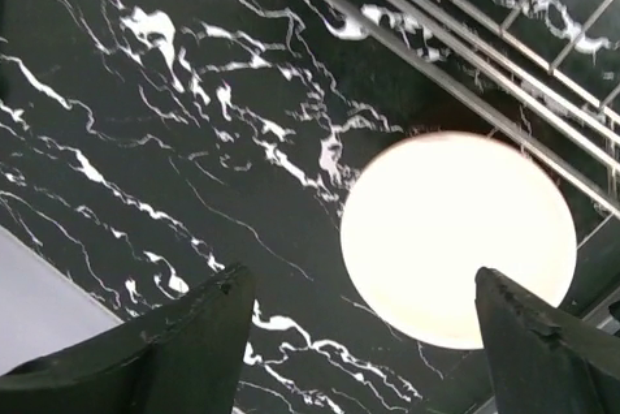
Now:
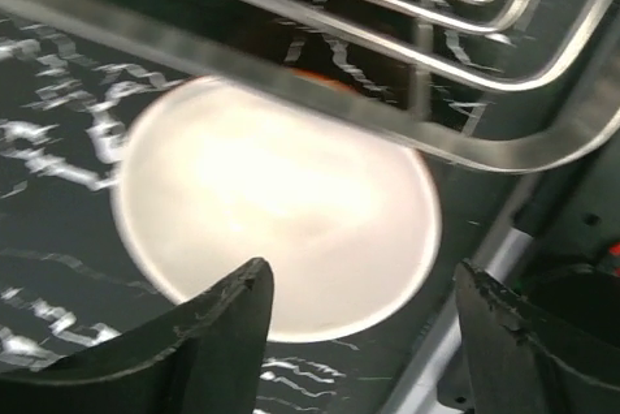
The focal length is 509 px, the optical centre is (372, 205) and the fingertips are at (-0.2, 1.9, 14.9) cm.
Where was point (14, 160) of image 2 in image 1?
[259, 147]
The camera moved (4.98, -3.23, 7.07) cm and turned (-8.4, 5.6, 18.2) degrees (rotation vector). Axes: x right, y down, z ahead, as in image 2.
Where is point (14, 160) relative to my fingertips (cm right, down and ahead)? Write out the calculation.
Same point in image 1: (259, 147)
Lens distortion: small
Without the rotation = (259, 147) rotated by (8.4, -5.6, -18.2) degrees = (178, 117)
Parallax in x = 178 - 14 = 164 px
Pixels from centre = 178 - 372 = -194 px
Depth = (focal length · move right - pixels from centre · move ahead) / parallax = (509 · 4.98 - (-194) · 7.07) / 164 = (2534.82 - (-1371.58)) / 164 = 3906.4 / 164 = 23.8 cm
Right of the camera ≈ -17.0 cm
Down from the camera ≈ -2.1 cm
Offset = (right, down, depth) - fingertips = (-17.0, -2.1, 23.8) - (-0.2, 1.9, 14.9) = (-16.8, -4.0, 8.9) cm
Between the fingers? no
